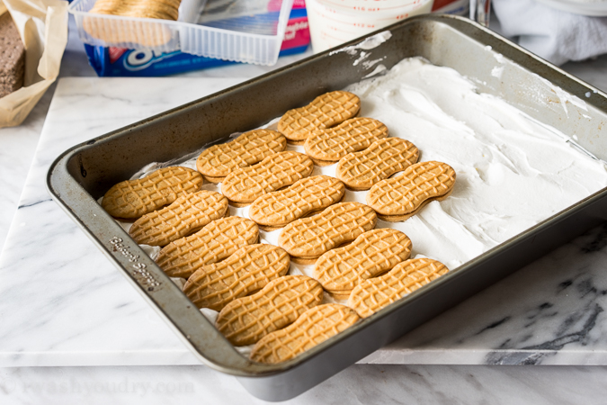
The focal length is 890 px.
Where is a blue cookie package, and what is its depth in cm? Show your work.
Position in the image: (185, 60)
Edges: (93, 67), (307, 33)
Apparent size = sqrt((307 - 93)^2 + (67 - 33)^2) = 217 px
Actual size: about 18.2 cm
Depth = focal length * actual size / apparent size = 890 * 18.2 / 217 = 74.6 cm
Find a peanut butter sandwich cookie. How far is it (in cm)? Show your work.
Position in the image: (268, 309)
Edges: (221, 332), (319, 283)
Apparent size = sqrt((319 - 221)^2 + (332 - 283)^2) = 110 px
Actual size: about 6.3 cm
Depth = focal length * actual size / apparent size = 890 * 6.3 / 110 = 51.0 cm
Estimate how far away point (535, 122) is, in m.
0.647
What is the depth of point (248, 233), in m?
0.567
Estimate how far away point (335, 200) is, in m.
0.594
